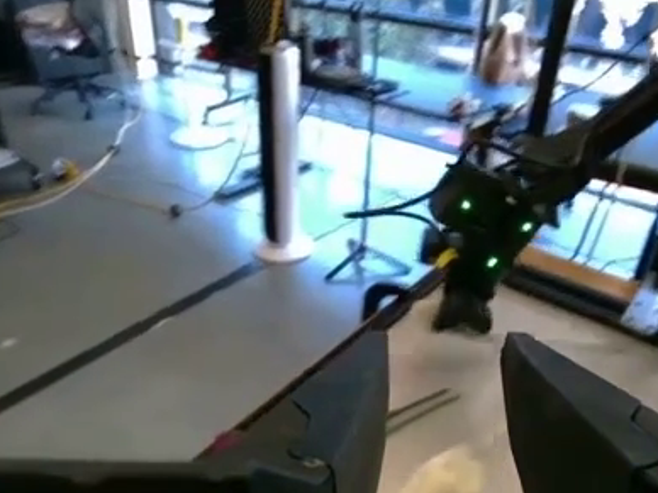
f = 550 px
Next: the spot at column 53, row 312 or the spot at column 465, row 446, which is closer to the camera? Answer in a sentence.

For the spot at column 53, row 312 versus the spot at column 465, row 446, closer to the camera is the spot at column 465, row 446.

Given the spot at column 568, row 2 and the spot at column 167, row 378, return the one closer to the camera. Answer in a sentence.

In the depth comparison of the spot at column 568, row 2 and the spot at column 167, row 378, the closer one is the spot at column 568, row 2.

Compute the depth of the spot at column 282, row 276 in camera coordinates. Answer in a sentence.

The spot at column 282, row 276 has a depth from the camera of 2.6 metres.

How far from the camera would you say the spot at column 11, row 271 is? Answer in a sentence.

In camera coordinates, the spot at column 11, row 271 has a depth of 2.6 metres.

